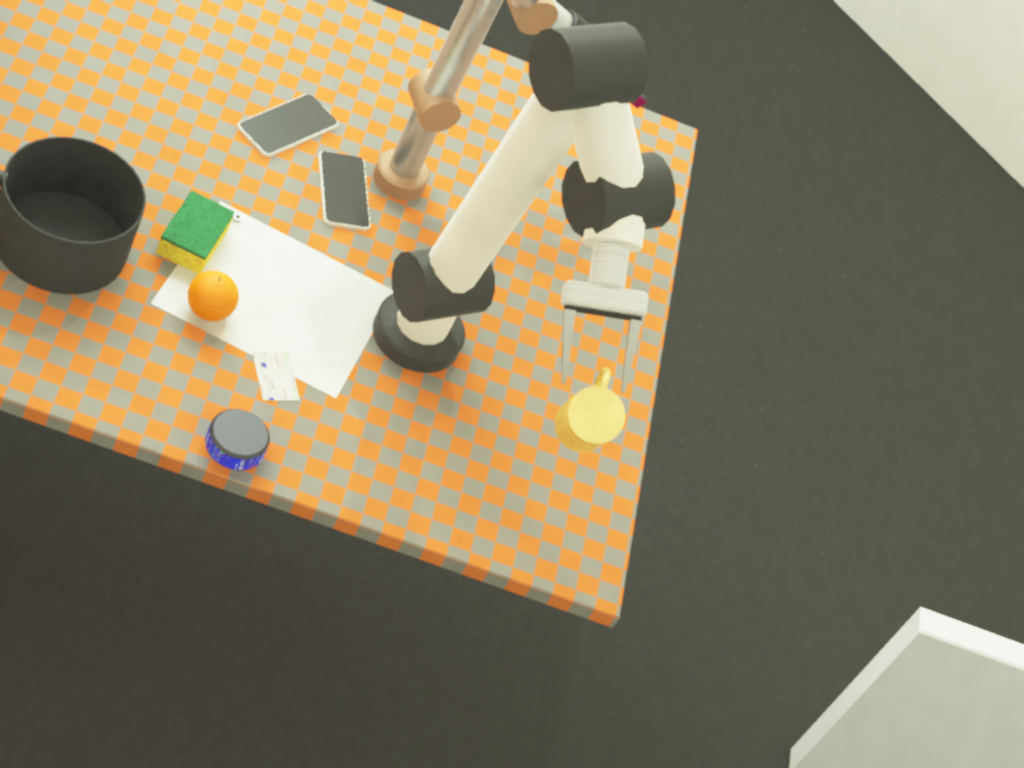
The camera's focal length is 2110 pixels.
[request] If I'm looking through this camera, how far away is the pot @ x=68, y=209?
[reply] 3.08m.
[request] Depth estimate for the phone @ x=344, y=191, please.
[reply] 3.29m.
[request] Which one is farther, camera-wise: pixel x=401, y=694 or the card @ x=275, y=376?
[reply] Pixel x=401, y=694.
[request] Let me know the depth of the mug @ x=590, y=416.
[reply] 2.72m.
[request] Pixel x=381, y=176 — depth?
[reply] 3.31m.
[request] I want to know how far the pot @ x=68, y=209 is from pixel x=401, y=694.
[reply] 1.18m.
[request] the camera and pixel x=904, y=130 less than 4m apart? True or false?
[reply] False.
